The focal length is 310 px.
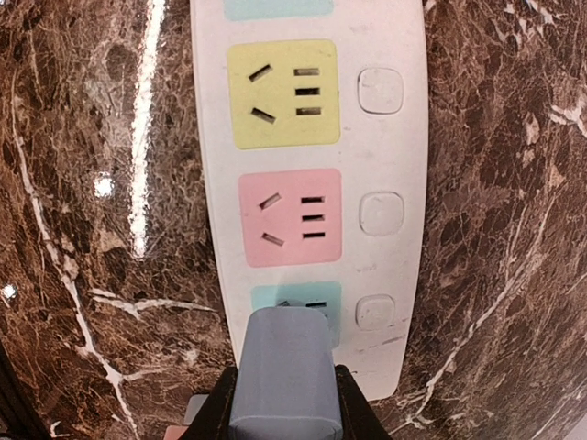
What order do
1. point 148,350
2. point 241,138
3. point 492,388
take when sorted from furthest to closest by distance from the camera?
point 492,388, point 148,350, point 241,138

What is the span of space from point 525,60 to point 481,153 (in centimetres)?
5.8

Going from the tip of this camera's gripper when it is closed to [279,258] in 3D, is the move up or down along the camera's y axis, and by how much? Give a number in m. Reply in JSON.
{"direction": "up", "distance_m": 0.039}

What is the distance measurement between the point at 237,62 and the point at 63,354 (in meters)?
0.213

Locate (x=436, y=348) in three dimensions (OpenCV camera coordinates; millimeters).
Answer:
(94, 79, 169)

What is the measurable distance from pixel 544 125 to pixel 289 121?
5.57 inches

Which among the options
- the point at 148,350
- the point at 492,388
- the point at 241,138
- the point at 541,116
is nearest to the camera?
the point at 241,138

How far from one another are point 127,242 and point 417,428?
25.1cm

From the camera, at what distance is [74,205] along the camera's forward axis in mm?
133

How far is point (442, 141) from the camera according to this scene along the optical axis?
127mm

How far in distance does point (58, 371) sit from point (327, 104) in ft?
0.821

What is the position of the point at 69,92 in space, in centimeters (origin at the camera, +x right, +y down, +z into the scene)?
(-10.0, -6.0, 11.4)

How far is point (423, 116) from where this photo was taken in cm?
9.5

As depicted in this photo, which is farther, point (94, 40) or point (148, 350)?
point (148, 350)

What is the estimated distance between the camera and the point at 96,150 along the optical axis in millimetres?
124

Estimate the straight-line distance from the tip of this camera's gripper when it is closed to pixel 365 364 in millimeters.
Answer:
52

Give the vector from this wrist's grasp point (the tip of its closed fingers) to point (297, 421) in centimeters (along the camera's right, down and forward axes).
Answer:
(0.3, -0.6, -3.2)

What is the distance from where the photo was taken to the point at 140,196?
5.22 inches

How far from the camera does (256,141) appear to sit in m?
0.097

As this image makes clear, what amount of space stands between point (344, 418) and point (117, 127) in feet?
0.451

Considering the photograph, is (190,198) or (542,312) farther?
(542,312)

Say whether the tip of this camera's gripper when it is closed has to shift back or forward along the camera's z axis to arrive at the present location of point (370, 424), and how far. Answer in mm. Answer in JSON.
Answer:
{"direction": "back", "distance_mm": 33}

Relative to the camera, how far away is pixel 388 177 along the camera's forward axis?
0.101m

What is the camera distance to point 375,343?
0.411ft

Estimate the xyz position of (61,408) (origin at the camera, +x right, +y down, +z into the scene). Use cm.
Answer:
(-19.4, 16.3, 19.2)

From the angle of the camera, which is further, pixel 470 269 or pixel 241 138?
pixel 470 269

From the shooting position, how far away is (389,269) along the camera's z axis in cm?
11.3
